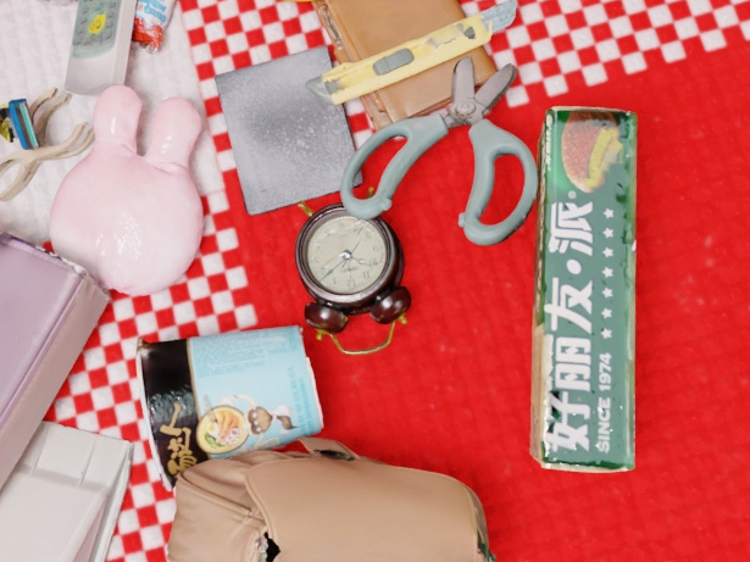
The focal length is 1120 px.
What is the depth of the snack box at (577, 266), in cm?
78.2
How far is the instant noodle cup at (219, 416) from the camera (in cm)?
80.9
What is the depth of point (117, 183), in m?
0.849
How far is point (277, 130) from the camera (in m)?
0.882
